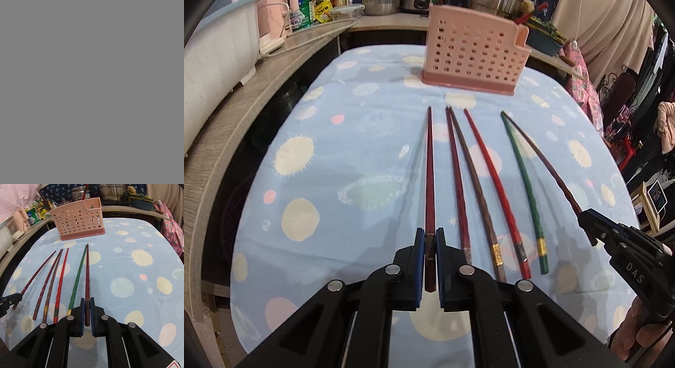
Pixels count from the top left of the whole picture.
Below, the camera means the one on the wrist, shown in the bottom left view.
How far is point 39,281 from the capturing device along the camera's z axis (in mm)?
218

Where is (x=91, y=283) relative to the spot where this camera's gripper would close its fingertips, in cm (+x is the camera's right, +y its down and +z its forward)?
(0.3, -2.5, 5.7)

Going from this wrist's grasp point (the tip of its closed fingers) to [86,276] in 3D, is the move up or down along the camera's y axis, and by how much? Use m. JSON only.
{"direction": "up", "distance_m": 0.040}

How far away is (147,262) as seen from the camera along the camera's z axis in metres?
0.190

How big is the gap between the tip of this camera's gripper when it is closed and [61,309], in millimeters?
70

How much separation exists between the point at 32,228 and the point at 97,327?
76.1 cm

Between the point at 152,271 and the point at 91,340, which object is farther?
the point at 152,271

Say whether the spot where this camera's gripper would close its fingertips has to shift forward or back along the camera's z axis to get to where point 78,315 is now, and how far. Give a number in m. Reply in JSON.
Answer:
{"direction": "back", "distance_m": 0.049}

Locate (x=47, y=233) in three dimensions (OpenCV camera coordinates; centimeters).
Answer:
(-27.8, -26.9, 45.7)

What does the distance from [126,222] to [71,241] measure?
11.55 inches

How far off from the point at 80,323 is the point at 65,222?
12.79 inches

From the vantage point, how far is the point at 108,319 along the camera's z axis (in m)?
0.070

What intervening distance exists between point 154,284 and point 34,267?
36.0 centimetres

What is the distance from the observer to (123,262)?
20.4cm

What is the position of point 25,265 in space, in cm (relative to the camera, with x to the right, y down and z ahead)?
(-27.8, -4.7, 29.0)

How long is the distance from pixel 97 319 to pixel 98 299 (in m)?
0.088

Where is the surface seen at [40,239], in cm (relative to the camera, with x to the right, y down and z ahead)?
(-30.2, -22.0, 42.3)

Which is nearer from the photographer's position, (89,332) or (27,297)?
(89,332)

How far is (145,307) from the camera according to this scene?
0.132 m

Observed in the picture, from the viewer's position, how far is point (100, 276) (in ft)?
0.627

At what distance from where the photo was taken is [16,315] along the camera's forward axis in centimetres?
15.9

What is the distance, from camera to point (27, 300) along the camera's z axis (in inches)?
7.30

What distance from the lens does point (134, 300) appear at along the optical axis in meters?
0.146

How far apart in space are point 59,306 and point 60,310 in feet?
0.034

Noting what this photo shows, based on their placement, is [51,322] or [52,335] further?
[51,322]

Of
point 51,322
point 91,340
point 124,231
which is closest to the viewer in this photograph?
point 91,340

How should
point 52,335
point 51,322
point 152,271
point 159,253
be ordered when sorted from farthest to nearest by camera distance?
point 159,253 > point 152,271 > point 51,322 > point 52,335
